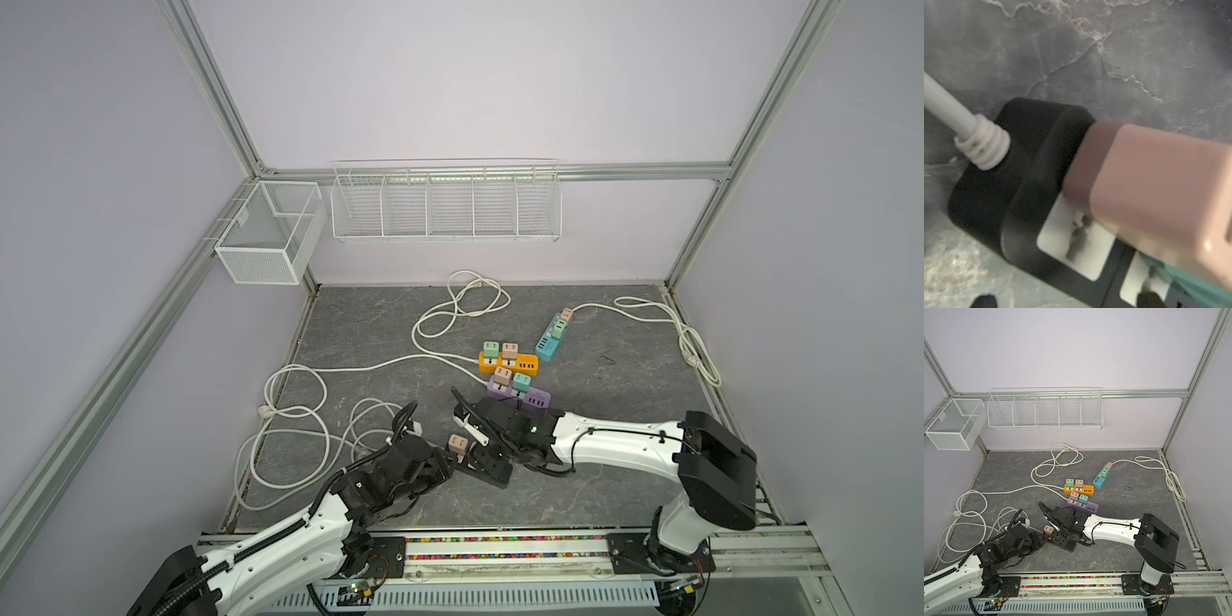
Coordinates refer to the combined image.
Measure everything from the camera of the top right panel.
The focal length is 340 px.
the surface at (1082, 89) observed depth - 14.9 centimeters.
the surface at (1206, 212) or the surface at (925, 266) in front - The surface at (1206, 212).
nearer to lens (the surface at (1146, 123) / the pink plug near (1175, 204)) - The pink plug near (1175, 204).
the surface at (1093, 83) distance to camera - 15.3 centimeters.
the surface at (1134, 234) distance to camera - 8.9 centimeters.
